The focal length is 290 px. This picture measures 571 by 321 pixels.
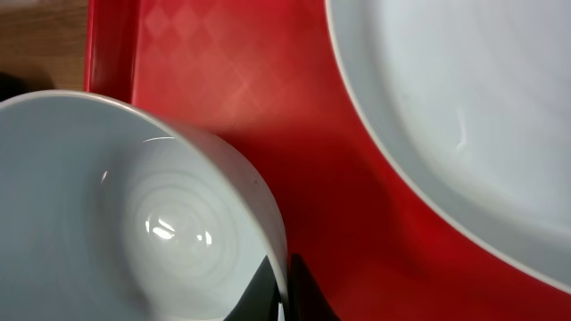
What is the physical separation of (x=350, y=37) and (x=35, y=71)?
0.189m

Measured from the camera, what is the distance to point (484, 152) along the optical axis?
8.7 centimetres

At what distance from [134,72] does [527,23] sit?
15.4 cm

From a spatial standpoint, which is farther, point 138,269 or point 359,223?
point 138,269

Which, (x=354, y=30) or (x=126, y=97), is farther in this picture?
(x=126, y=97)

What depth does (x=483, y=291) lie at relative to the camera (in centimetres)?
9.3

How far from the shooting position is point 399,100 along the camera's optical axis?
0.095 meters

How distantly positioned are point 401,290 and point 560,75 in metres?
0.081

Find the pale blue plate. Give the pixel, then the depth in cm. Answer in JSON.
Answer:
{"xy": [464, 106], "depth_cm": 8.8}

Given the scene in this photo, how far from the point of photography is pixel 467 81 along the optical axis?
8.7cm

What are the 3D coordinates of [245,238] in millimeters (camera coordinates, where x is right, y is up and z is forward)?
(-15, -32, 119)

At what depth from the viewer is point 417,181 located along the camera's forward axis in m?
0.087

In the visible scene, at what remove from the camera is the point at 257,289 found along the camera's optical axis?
2.64 inches

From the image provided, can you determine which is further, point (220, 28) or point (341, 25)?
point (220, 28)

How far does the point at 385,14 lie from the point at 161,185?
0.358 feet

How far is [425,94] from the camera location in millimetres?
91

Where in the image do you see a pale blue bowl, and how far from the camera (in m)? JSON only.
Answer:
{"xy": [134, 205], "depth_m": 0.131}

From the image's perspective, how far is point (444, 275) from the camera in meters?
0.097

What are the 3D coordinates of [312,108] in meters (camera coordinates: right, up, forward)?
(0.011, 0.020, 0.110)
